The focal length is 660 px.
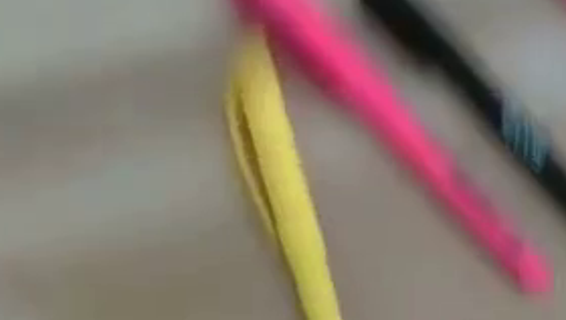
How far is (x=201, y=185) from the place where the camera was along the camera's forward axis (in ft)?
0.607

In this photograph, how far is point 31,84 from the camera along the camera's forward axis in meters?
0.180

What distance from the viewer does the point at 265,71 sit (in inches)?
7.37

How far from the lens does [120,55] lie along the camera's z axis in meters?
0.184

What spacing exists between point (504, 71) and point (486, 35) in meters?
0.012

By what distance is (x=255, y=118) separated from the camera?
0.609 ft

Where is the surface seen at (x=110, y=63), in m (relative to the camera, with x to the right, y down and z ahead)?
(-0.046, -0.025, 0.183)

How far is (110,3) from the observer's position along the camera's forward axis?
0.184m

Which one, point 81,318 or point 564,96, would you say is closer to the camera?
point 81,318

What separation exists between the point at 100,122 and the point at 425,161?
9.2 cm

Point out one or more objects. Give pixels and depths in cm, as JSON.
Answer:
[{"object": "yellow pen", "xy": [277, 199], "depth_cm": 18.5}]

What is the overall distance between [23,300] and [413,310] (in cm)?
11.0

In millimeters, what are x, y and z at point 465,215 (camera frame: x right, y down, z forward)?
(56, 17, 195)

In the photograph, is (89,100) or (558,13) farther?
(558,13)

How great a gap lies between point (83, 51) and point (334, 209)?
0.080 meters

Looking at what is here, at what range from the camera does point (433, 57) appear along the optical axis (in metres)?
0.196

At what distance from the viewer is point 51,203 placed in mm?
179

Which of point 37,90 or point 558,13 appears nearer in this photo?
point 37,90
